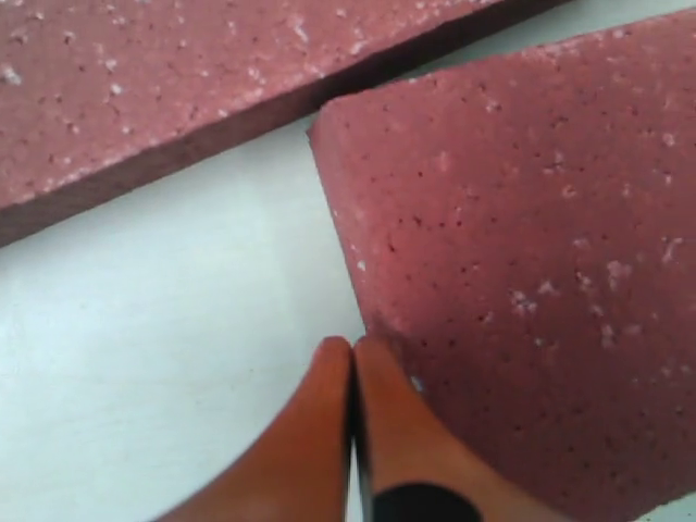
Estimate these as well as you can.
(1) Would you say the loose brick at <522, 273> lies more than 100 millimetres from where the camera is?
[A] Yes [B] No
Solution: [A] Yes
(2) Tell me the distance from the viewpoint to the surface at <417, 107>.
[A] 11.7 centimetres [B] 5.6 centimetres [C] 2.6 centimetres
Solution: [A] 11.7 centimetres
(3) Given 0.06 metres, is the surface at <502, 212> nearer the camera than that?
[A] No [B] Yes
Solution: [A] No
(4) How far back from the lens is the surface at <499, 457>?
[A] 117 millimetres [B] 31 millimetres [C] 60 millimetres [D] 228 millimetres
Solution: [A] 117 millimetres
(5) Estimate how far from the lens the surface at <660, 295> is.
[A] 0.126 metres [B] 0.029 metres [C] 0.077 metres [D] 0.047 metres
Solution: [A] 0.126 metres
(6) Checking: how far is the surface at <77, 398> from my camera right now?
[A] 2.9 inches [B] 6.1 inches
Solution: [B] 6.1 inches
